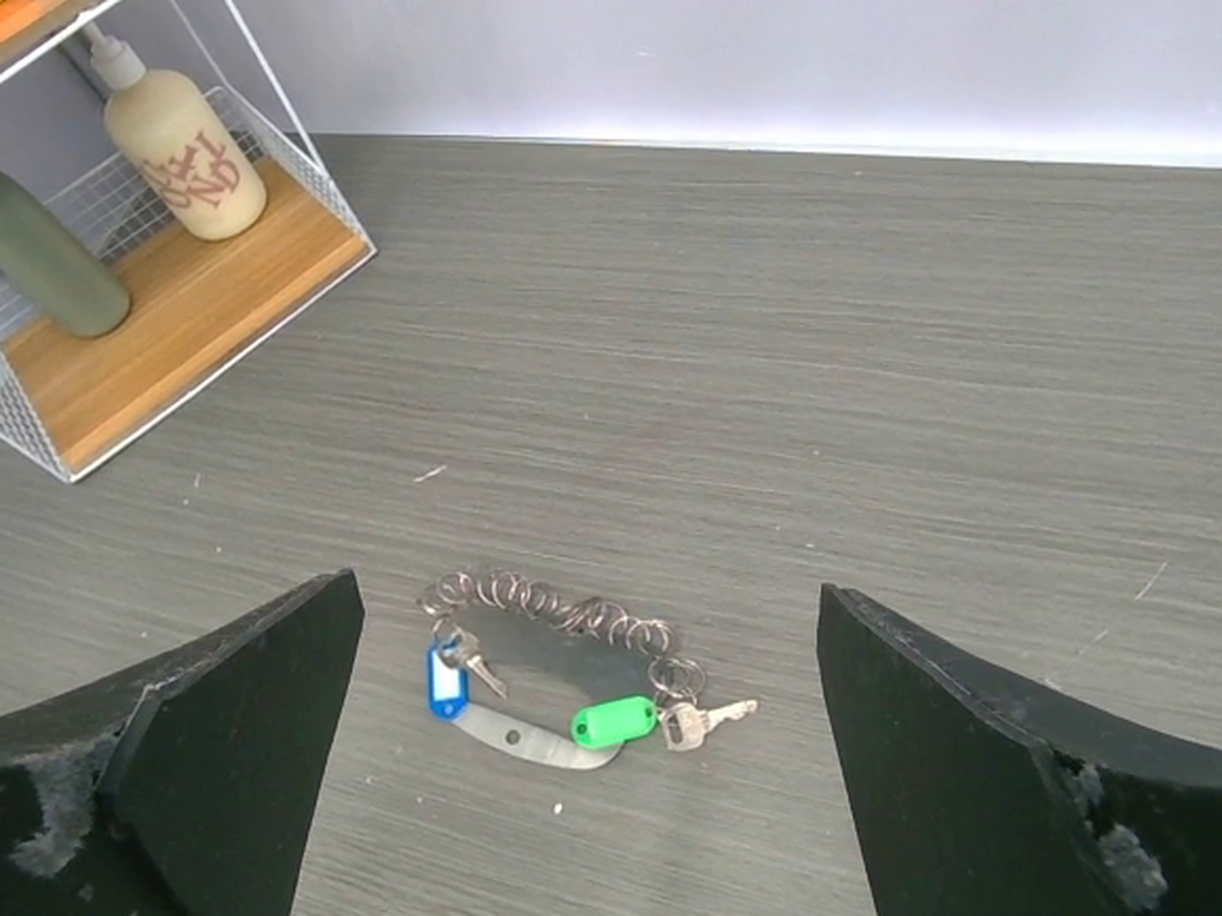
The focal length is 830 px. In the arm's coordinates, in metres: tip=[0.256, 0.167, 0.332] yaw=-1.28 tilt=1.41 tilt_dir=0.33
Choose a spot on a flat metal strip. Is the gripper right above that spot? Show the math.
Flat metal strip: pixel (522, 739)
Spot straight below the gripper: (740, 852)
Gap right in the picture ≈ -0.115 m
Gap up in the picture ≈ 0.061 m
Picture right, in the arm's axes = (cos(yaw), sin(yaw)) = (cos(-1.28), sin(-1.28)) = (0.287, -0.958)
Picture up, in the arm's axes = (-sin(yaw), cos(yaw)) = (0.958, 0.287)
Move = gap right × picture right + gap up × picture up = -0.115 × (0.287, -0.958) + 0.061 × (0.958, 0.287) = (0.025, 0.128) m
Target = tip + move = (0.256, 0.167) + (0.025, 0.128) = (0.281, 0.295) m
Length of the move = √(0.025² + 0.128²) = 0.130 m
Lined up (within 0.02 m)? 0.130 ≥ 0.02, so no
